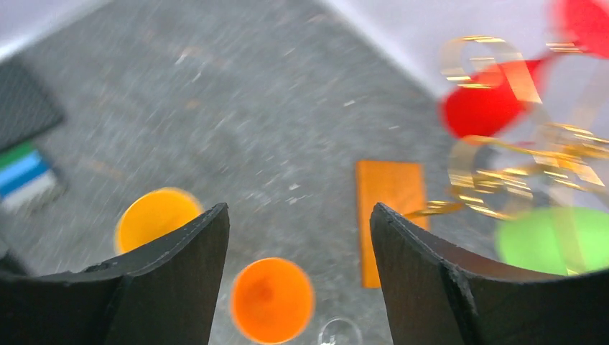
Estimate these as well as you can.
- camera-nearest of the spot at pixel 462,303 and the spot at pixel 248,95: The spot at pixel 462,303
- the spot at pixel 228,275 observed depth: 47.1 cm
- farther from lens, the spot at pixel 343,94 or the spot at pixel 196,278: The spot at pixel 343,94
- proximity winner the spot at pixel 203,295 vs the spot at pixel 171,157: The spot at pixel 203,295
